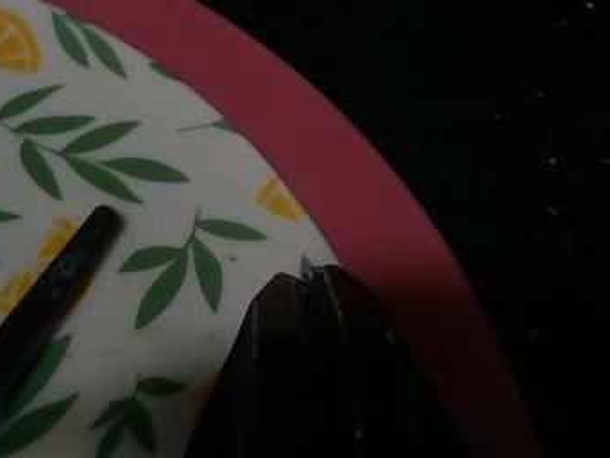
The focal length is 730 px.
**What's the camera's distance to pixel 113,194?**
11.9 centimeters

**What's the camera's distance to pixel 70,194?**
11.8 centimeters

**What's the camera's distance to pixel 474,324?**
11.4 centimeters

